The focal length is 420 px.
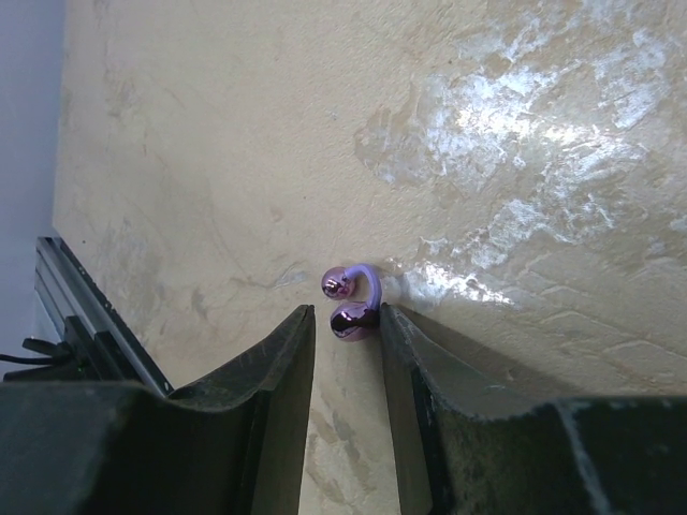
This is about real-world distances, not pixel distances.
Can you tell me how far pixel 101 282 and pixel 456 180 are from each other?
375 mm

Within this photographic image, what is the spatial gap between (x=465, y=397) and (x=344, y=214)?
0.108 meters

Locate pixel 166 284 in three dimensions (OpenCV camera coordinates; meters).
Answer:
(-0.127, 0.014, 0.288)

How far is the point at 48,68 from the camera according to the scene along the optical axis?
493mm

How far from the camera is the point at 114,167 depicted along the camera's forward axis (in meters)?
0.360

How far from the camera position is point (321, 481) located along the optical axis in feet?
0.593

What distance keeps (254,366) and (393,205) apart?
0.082m

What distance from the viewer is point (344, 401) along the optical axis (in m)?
0.170

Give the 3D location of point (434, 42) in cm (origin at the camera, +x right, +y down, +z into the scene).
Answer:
(2.7, -7.2, 13.7)

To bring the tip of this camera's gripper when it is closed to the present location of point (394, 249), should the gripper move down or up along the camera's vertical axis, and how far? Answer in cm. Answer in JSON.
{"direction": "up", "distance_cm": 2.3}

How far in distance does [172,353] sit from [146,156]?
0.145 m

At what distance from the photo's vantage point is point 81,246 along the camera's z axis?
1.446ft

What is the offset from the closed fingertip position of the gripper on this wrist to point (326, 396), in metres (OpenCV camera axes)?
(-0.009, 0.038, 0.027)

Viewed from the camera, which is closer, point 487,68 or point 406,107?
point 487,68

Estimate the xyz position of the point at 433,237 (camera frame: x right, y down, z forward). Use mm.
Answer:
(27, -9, 139)

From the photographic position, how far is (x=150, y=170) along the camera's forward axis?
0.997 feet

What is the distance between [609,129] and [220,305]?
7.86 inches

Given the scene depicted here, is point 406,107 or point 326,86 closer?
point 406,107

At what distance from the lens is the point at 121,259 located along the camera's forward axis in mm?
351

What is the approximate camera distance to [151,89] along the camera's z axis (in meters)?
0.299

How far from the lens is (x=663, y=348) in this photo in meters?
0.096

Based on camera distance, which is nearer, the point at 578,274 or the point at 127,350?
the point at 578,274

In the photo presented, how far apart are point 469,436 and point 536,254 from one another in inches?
3.16

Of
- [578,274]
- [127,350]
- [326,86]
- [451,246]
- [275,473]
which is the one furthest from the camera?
[127,350]

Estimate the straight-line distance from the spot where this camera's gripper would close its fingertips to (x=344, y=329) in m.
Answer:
0.008

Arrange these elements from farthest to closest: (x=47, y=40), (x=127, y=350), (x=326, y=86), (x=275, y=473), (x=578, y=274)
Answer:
(x=47, y=40) → (x=127, y=350) → (x=326, y=86) → (x=578, y=274) → (x=275, y=473)

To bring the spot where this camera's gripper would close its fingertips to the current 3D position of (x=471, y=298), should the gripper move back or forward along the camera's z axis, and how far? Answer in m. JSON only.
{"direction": "back", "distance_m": 0.020}
